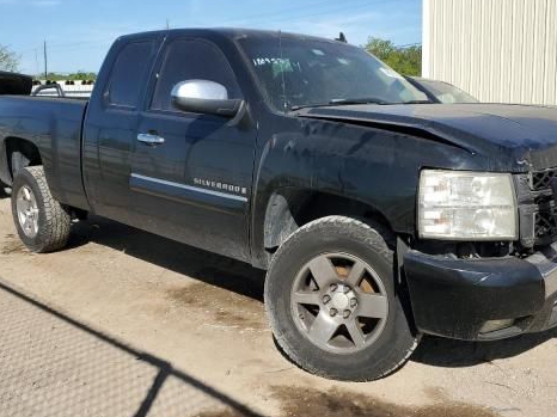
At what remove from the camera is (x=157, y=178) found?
431 centimetres

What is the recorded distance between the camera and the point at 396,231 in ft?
9.68

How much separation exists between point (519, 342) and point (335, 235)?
1.47 m

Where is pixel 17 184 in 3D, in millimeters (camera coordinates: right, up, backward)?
(-2494, 230, -6125)

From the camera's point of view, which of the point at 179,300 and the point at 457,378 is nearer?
the point at 457,378

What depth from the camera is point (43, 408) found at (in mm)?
3161

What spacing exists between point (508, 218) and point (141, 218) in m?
2.74

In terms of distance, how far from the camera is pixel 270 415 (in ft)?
10.0

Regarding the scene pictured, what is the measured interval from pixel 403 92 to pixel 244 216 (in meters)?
1.55

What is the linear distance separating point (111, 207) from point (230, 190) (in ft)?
4.91

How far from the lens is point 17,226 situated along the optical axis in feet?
20.4

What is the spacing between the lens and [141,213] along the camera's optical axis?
460cm

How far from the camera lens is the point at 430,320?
288cm

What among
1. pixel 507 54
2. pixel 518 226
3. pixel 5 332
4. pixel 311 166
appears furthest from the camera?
pixel 507 54

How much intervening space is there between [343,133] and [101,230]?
14.9 ft

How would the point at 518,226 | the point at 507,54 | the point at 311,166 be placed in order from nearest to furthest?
the point at 518,226, the point at 311,166, the point at 507,54

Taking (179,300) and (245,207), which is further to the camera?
(179,300)

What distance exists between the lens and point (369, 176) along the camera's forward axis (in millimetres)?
3008

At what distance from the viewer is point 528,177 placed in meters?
2.80

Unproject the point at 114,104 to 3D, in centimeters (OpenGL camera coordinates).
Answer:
(-125, 79, -483)

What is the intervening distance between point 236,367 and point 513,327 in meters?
1.54

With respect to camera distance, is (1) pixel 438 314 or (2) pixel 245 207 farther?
(2) pixel 245 207

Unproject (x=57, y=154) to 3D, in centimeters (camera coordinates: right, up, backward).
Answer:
(-186, 46, -540)
